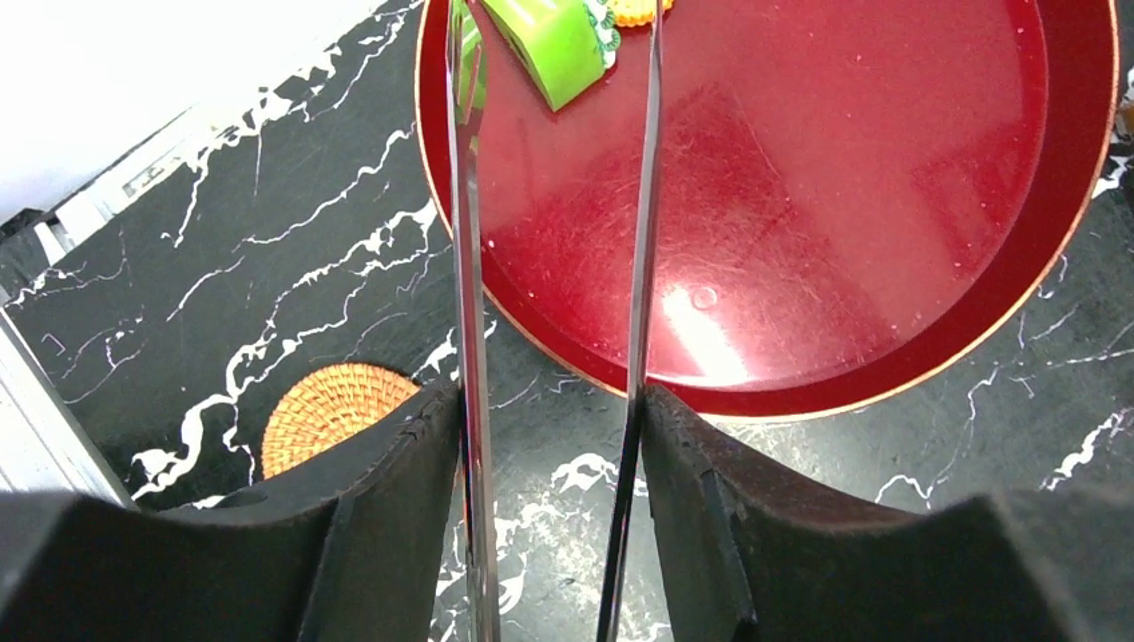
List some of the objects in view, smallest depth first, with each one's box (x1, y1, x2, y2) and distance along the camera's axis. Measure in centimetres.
green box: [484, 0, 606, 111], 24.1 cm
red round tray: [417, 0, 1118, 416], 27.2 cm
yellow round object: [261, 364, 420, 479], 28.9 cm

